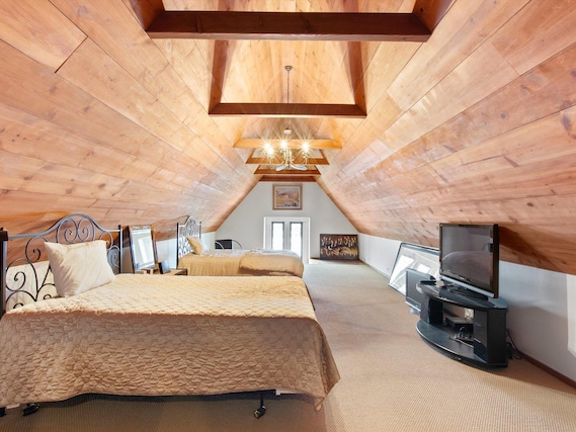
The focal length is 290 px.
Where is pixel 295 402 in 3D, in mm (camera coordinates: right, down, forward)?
(51, 1329, 2070)

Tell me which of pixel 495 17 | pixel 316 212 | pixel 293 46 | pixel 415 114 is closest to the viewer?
pixel 495 17

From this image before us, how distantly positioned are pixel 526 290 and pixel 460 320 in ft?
2.48

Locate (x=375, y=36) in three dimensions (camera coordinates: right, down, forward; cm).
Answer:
(51, -106, 171)

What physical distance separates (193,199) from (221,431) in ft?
12.0

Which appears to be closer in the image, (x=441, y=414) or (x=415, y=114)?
(x=441, y=414)

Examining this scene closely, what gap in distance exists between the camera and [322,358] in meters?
1.88

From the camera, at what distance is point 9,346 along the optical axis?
184 cm

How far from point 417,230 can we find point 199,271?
11.3ft

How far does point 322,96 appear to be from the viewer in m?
3.58

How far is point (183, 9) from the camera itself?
1831 mm

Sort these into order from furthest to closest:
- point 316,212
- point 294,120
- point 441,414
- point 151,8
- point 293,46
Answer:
point 316,212
point 294,120
point 293,46
point 441,414
point 151,8

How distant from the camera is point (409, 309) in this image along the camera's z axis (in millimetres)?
4147

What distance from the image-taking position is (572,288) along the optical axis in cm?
234

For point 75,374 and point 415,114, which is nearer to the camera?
point 75,374

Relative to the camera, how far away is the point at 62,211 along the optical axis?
100 inches

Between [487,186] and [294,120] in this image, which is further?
[294,120]

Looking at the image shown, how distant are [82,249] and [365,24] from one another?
2709 mm

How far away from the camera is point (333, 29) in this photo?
1.71 metres

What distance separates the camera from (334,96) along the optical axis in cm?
332

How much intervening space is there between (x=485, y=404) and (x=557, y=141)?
1817 mm

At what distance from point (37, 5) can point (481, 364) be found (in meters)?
3.73

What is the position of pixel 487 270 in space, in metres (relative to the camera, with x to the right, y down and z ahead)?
(1.84, 0.50, 2.66)
